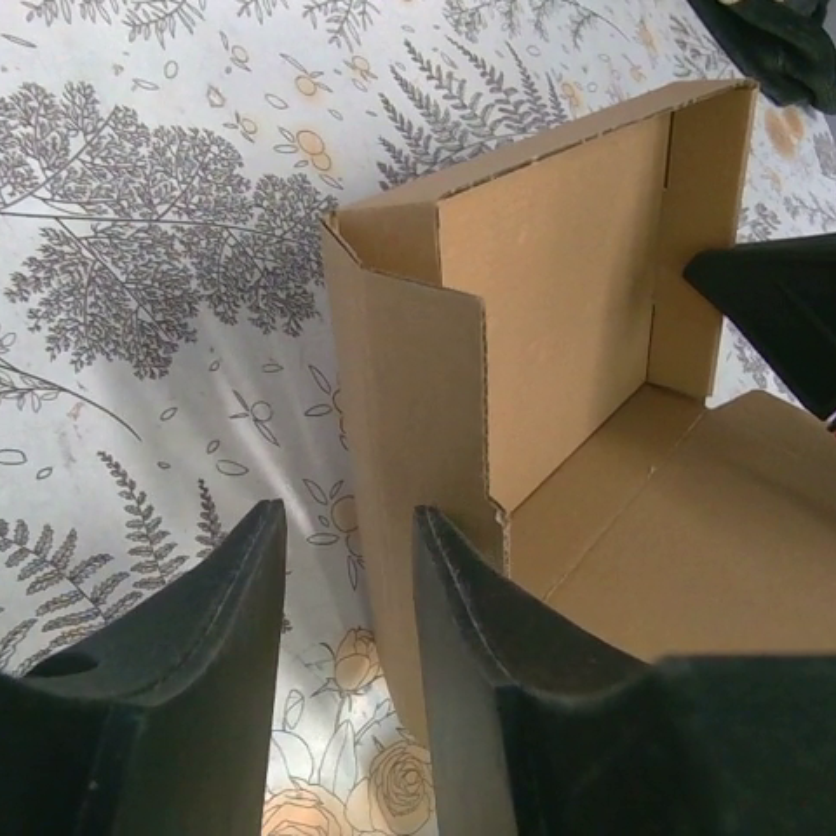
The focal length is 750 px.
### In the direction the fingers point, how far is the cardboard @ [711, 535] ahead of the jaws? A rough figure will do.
The approach depth from the fingertips to the cardboard @ [711, 535] is about 2 inches.

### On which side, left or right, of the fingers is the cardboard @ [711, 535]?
From the hand's current position, the cardboard @ [711, 535] is to the right.

